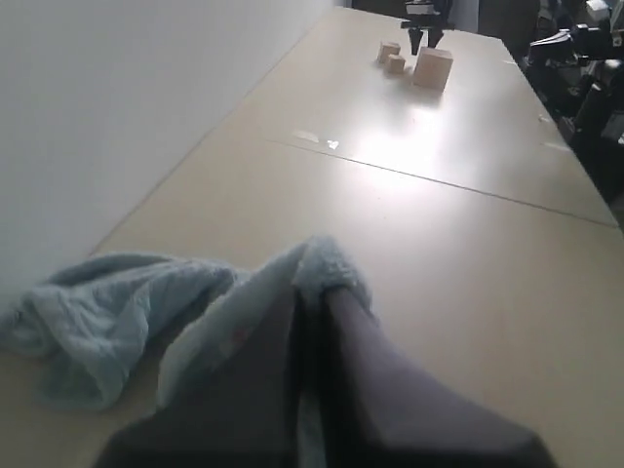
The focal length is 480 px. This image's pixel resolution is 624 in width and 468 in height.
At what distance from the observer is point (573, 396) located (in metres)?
0.46

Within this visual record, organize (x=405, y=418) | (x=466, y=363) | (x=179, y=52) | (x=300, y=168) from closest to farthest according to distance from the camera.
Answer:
(x=405, y=418) < (x=466, y=363) < (x=179, y=52) < (x=300, y=168)

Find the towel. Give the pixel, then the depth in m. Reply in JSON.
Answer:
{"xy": [108, 312], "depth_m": 0.388}

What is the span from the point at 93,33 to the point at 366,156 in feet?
1.58

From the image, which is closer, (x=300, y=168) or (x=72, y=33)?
(x=72, y=33)

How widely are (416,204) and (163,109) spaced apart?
372 millimetres

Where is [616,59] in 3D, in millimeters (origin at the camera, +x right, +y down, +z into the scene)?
(599, -298, 947)

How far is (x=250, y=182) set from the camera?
674 mm

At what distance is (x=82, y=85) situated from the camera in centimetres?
42.4

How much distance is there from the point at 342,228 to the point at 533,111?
764 millimetres

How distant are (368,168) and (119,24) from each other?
43.0cm

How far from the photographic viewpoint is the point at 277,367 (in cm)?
7.7

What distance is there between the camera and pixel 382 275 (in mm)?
556

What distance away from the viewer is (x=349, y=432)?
2.45 inches

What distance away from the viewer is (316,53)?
1256 millimetres

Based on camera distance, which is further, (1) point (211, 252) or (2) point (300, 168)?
(2) point (300, 168)

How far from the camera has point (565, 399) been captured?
451mm

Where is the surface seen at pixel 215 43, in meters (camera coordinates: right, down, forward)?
(-0.140, -0.252, 0.719)
